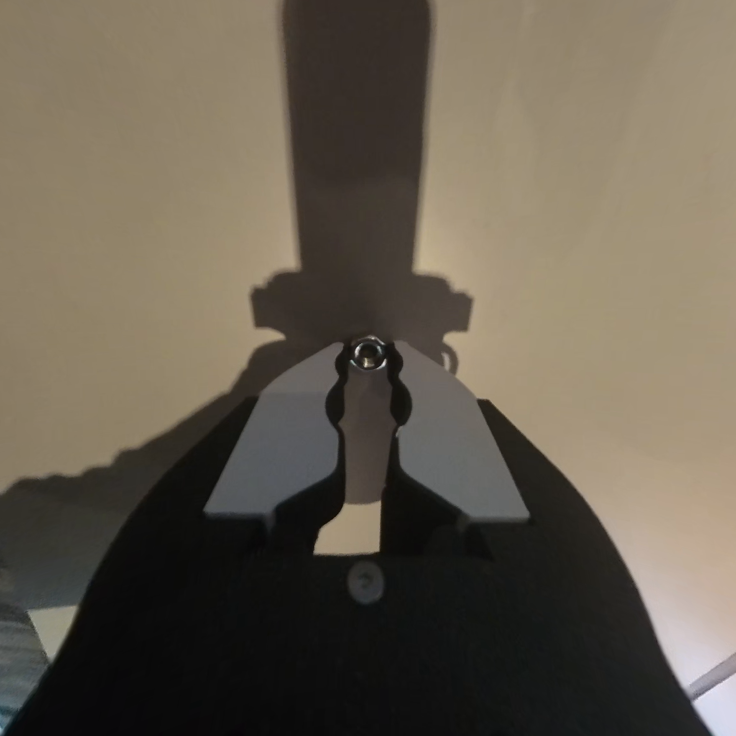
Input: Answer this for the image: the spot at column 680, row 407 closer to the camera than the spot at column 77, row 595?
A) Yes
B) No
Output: A)
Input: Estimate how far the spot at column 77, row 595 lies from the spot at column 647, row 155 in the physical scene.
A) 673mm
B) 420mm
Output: B)
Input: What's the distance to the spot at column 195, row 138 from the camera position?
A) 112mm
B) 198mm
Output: A)
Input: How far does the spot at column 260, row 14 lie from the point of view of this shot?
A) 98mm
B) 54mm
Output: A)
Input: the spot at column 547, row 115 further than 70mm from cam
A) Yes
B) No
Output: A)
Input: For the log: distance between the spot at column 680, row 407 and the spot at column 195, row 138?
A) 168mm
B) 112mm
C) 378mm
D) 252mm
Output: D)
